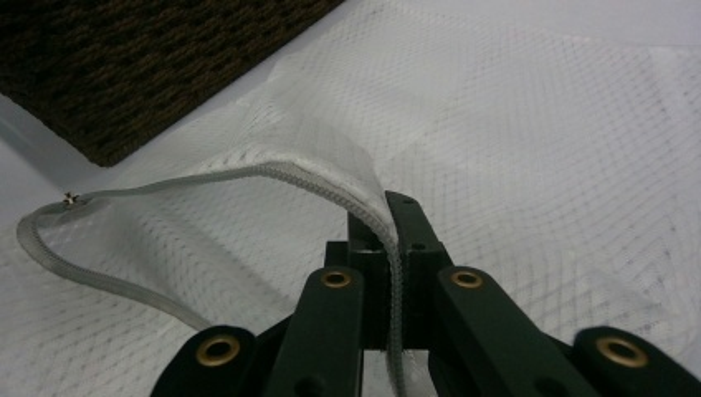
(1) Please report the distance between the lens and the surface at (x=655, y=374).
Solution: It's 5.0 cm away.
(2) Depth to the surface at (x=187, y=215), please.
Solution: It's 20.2 cm away.
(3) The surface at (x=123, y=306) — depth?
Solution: The camera is 17.3 cm from the surface at (x=123, y=306).
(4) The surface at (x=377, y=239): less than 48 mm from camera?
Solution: No.
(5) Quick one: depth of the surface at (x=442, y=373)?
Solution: I'd say 7.1 cm.
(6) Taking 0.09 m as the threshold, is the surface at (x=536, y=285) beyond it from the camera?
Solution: Yes.
